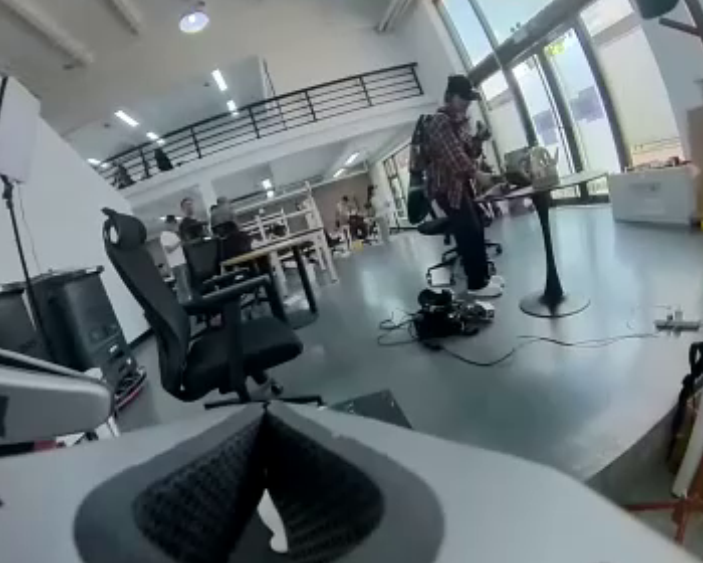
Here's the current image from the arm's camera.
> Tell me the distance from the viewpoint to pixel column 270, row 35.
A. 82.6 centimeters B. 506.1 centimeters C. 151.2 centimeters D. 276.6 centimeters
B. 506.1 centimeters
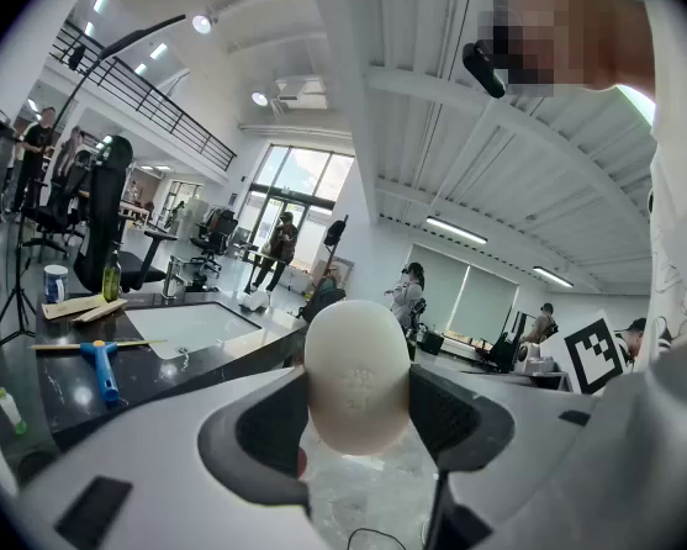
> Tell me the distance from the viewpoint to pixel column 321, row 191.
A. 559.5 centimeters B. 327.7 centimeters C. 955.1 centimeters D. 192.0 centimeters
A. 559.5 centimeters
